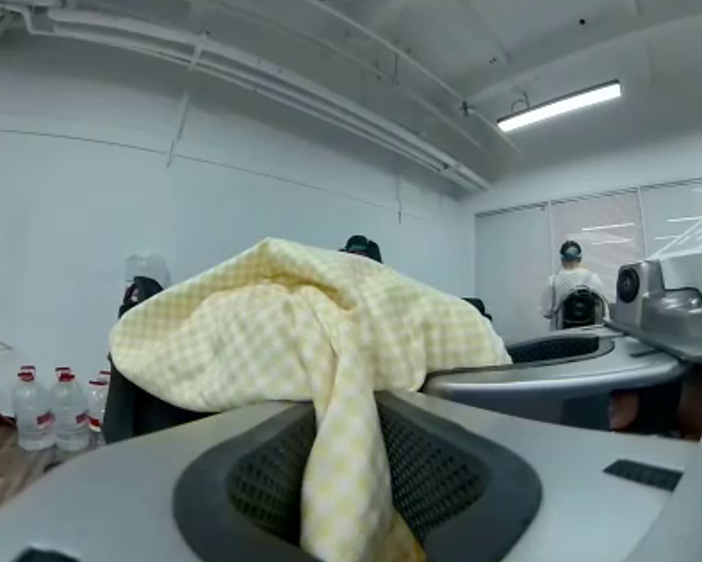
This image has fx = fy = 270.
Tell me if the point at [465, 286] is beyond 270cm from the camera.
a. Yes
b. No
a. Yes
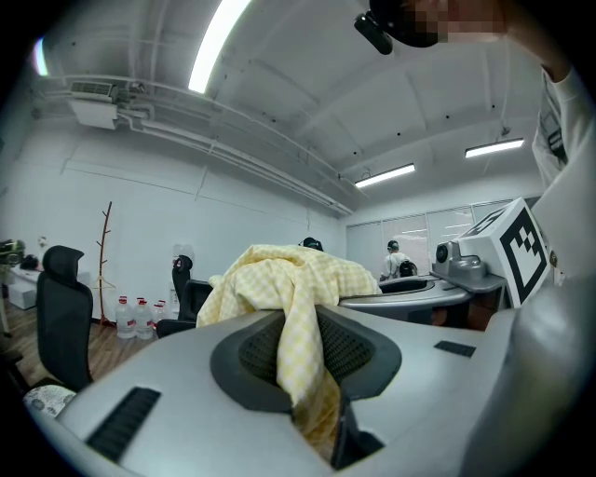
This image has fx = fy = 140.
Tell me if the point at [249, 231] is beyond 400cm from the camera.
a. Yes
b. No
b. No
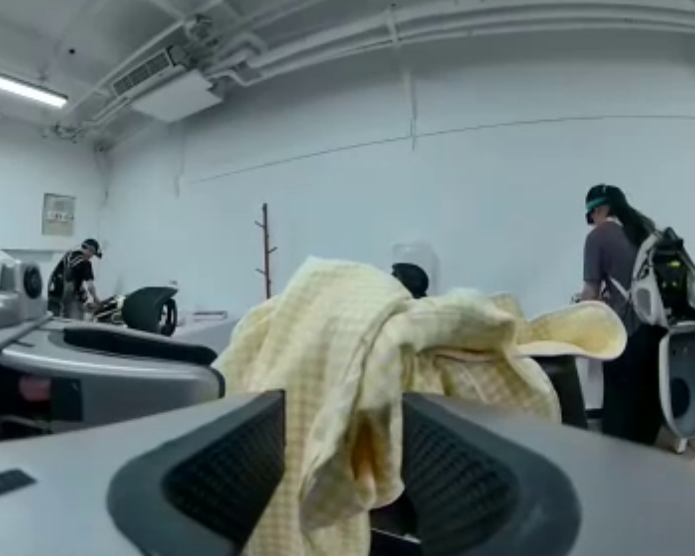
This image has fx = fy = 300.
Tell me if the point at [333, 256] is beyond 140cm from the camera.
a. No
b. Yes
b. Yes
